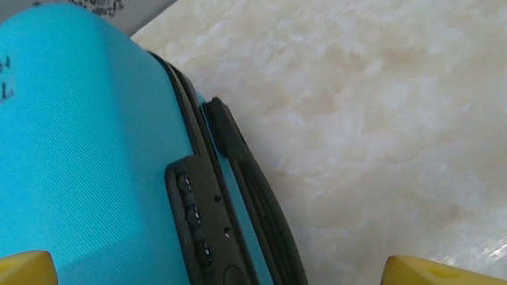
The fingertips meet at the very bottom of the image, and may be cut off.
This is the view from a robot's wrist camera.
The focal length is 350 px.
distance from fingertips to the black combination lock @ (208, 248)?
It's 5.5cm.
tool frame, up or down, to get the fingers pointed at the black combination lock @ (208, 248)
You'd move down.
